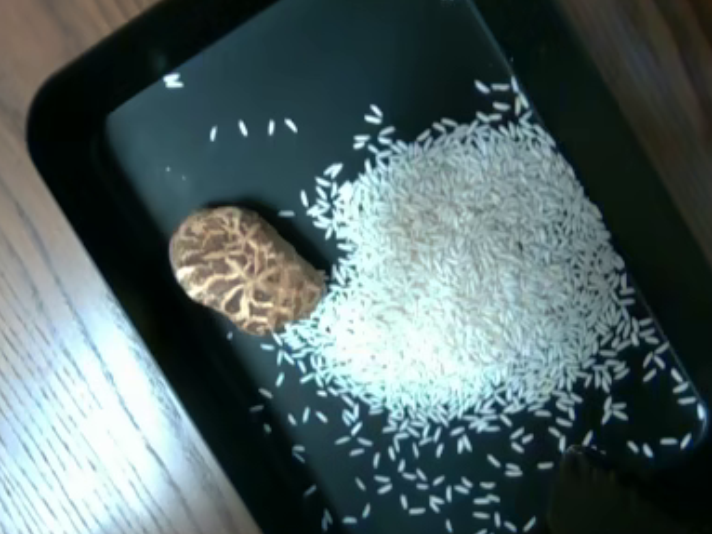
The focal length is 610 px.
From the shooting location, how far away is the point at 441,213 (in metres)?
0.256

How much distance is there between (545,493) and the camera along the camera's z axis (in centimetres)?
27.3

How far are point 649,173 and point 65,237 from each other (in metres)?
0.232

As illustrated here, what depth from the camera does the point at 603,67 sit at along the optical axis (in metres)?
0.258

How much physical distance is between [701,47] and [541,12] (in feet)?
0.269

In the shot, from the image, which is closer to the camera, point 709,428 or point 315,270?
point 315,270

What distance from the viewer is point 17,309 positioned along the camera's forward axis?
0.256 meters

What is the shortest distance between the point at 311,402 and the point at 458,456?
0.067 m

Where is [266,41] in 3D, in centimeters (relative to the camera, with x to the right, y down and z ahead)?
(-3.7, -9.3, 24.6)

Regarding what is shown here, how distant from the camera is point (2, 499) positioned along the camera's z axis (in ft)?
0.868

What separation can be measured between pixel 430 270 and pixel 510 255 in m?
0.033

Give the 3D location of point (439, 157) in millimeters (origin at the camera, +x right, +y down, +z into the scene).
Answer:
(33, -45, 254)

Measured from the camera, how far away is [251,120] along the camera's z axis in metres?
0.249

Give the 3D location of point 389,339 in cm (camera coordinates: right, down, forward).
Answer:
(1.3, 3.1, 26.1)

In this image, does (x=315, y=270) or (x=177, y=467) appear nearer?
(x=315, y=270)

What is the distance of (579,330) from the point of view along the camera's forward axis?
265 mm

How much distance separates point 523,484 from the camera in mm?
272

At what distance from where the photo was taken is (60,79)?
0.204 meters

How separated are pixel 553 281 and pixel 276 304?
114 mm

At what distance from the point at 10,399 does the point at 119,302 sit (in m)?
0.096
